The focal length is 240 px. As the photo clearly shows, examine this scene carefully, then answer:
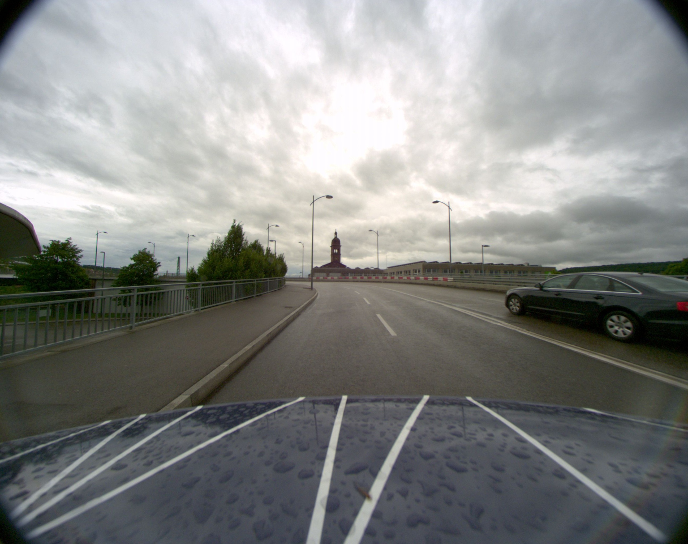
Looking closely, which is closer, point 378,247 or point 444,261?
point 378,247

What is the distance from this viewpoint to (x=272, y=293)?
54.4ft

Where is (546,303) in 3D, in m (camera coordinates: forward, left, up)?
(6.84, -5.71, -0.81)

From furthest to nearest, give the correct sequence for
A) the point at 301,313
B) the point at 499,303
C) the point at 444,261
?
the point at 444,261 > the point at 499,303 > the point at 301,313

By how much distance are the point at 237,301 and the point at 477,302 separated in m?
11.6

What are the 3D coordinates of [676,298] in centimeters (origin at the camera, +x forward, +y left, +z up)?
(425, -583, -41)

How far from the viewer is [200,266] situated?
42.9ft

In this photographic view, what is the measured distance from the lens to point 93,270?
42056 mm

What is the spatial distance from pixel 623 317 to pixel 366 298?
37.5 ft

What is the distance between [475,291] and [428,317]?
12.7m

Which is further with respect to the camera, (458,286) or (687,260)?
(458,286)

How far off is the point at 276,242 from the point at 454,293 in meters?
19.5

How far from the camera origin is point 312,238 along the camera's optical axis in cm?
2165

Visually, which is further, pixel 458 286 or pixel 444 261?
pixel 444 261

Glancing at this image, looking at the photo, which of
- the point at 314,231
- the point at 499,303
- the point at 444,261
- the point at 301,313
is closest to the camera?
the point at 301,313

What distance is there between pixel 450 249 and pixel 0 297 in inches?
3948

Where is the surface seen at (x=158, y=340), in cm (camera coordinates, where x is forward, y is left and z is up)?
(531, 411, -144)

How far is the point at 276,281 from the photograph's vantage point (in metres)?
17.7

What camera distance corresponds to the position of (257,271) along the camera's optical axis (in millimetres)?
13066

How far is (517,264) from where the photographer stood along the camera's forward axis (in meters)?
73.2

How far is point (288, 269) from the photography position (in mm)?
25591

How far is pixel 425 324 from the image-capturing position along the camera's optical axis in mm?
7411

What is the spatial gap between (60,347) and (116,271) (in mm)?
51699
